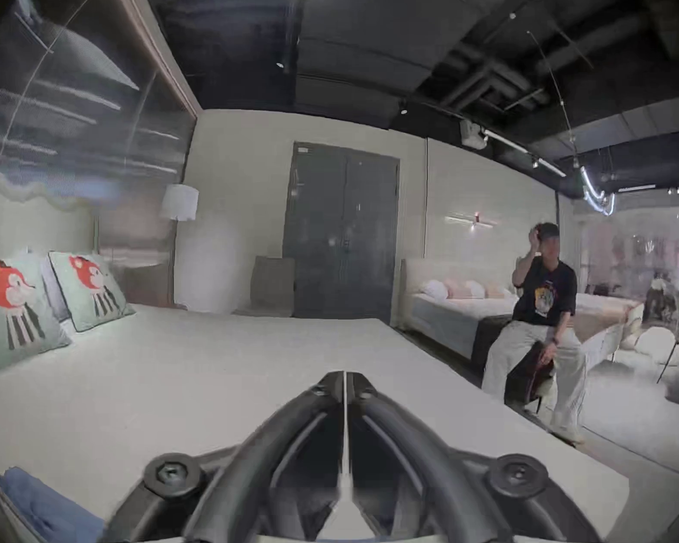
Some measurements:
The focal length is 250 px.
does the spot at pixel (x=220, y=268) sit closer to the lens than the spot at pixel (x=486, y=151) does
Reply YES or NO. YES.
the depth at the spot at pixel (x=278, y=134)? Looks like 2.78 metres.
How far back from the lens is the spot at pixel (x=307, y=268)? Around 2.97 metres.
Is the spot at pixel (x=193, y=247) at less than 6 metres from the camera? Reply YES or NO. YES.
